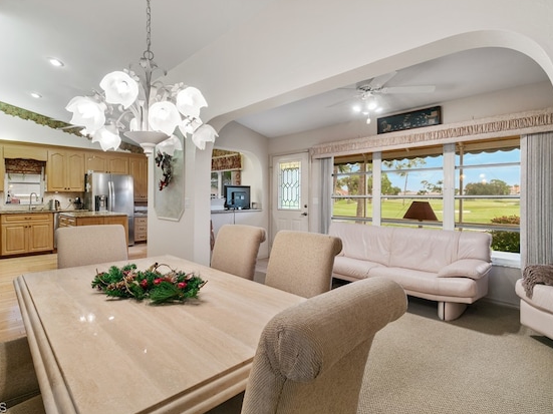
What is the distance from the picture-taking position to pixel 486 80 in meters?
3.43

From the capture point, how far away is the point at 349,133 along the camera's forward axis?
497 centimetres

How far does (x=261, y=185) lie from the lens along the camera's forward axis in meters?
6.14

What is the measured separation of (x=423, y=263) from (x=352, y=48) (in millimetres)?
2667

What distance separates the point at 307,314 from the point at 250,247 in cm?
160

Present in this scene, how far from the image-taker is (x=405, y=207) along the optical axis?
183 inches

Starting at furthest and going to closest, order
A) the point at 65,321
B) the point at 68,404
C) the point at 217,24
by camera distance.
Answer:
the point at 217,24, the point at 65,321, the point at 68,404

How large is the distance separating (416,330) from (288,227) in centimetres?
323

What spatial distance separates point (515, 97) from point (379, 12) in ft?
7.81

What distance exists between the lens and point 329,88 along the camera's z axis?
2609 mm

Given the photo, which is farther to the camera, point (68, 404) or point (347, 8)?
point (347, 8)

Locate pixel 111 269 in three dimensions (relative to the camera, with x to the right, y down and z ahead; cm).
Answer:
(-86, 32, 156)

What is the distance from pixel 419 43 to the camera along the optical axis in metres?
1.93

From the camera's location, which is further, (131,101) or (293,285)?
(293,285)

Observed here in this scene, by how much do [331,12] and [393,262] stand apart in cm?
292

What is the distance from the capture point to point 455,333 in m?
2.81

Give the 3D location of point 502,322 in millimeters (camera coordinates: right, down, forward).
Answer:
(2166, 1112, 3099)

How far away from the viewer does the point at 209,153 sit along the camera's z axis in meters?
4.02

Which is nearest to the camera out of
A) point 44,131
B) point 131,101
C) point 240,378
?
point 240,378

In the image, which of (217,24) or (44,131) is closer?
(217,24)

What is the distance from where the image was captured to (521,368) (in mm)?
2241

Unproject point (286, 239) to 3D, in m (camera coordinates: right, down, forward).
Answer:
(0.06, 0.20, 1.92)

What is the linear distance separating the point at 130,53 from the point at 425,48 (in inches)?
127
